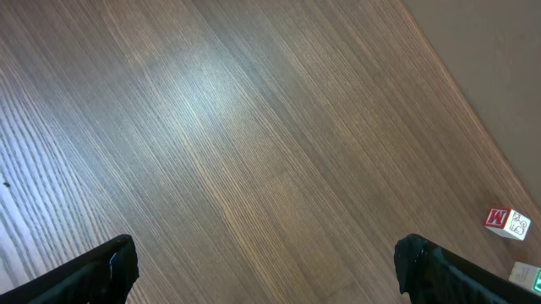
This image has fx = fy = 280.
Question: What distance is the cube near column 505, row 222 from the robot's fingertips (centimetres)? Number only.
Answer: 39.7

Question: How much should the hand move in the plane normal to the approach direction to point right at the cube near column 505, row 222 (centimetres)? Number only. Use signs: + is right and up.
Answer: [30.0, -16.1]

